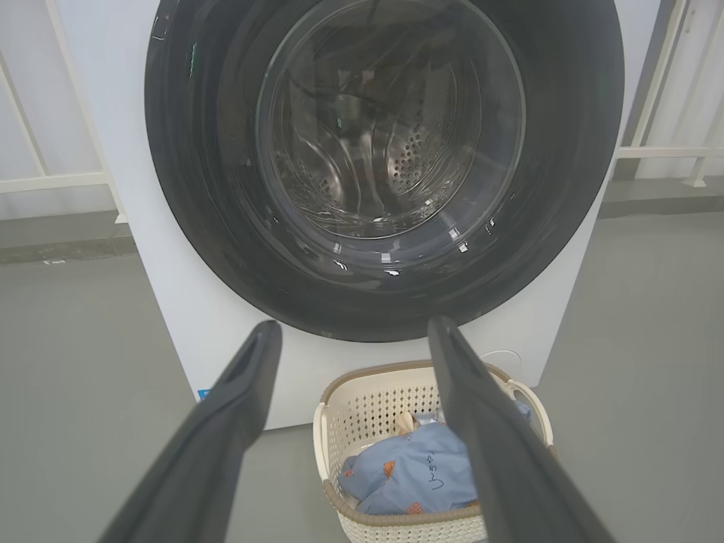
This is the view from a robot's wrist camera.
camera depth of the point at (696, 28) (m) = 1.119
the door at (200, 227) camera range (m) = 0.376
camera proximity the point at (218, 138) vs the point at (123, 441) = point at (218, 138)
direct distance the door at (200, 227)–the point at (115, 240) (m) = 0.900
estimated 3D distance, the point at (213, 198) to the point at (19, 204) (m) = 1.079
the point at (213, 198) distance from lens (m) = 0.370
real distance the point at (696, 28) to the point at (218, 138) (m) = 1.583
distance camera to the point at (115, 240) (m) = 1.080
